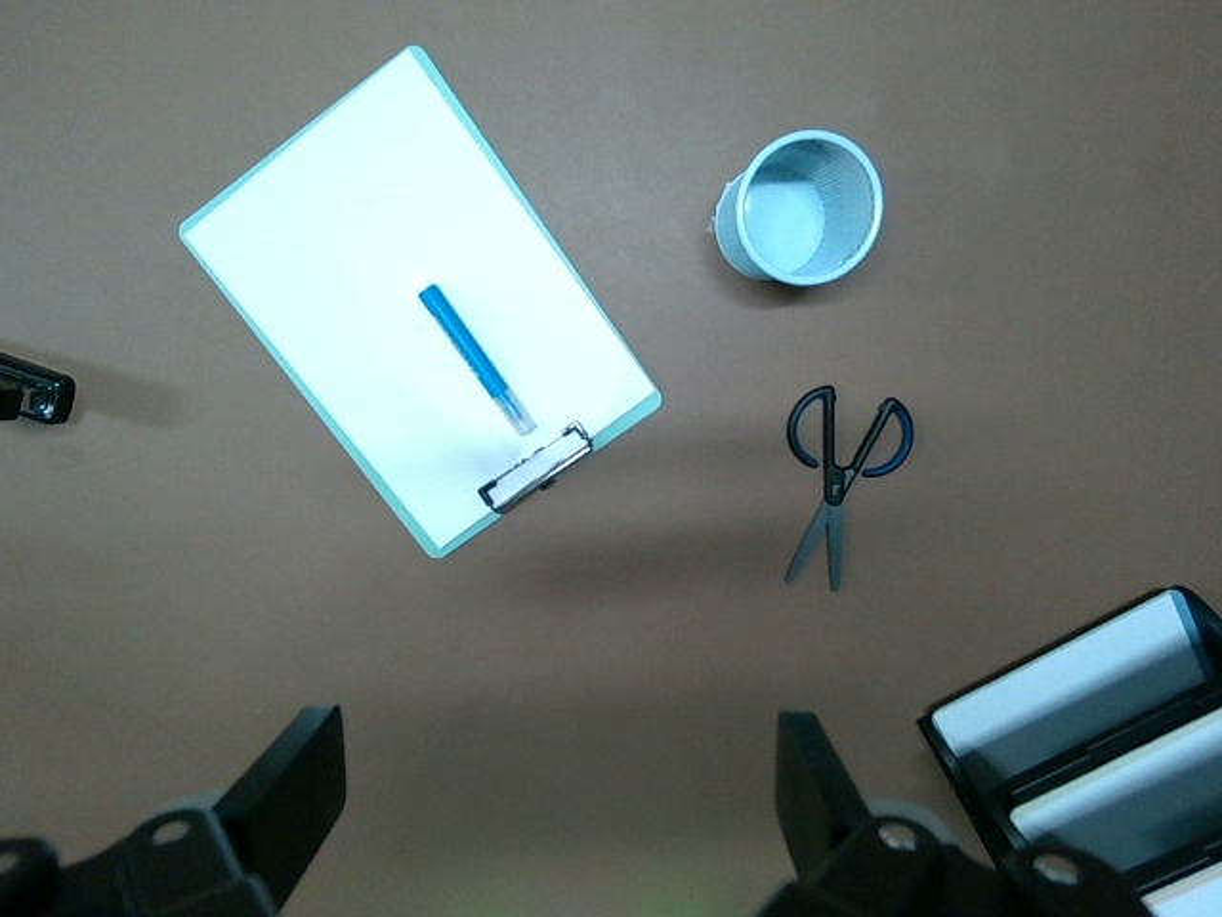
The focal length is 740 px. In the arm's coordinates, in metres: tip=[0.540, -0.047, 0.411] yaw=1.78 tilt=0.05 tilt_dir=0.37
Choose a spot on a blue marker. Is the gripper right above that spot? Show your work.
Blue marker: pixel (434, 300)
Spot straight below the gripper: (591, 451)
Offset right in the image ≈ -0.112 m
Offset up in the image ≈ 0.114 m
Image right, in the arm's axes = (cos(yaw), sin(yaw)) = (cos(1.78), sin(1.78)) = (-0.208, 0.978)
Image up, in the arm's axes = (-sin(yaw), cos(yaw)) = (-0.978, -0.208)
Move = offset right × image right + offset up × image up = -0.112 × (-0.208, 0.978) + 0.114 × (-0.978, -0.208) = (-0.088, -0.133) m
New position = tip + move = (0.540, -0.047) + (-0.088, -0.133) = (0.452, -0.180) m
Length of the move = √((-0.088)² + (-0.133)²) = 0.159 m
Lined up (within 0.02 m)? 0.159 ≥ 0.02, so no
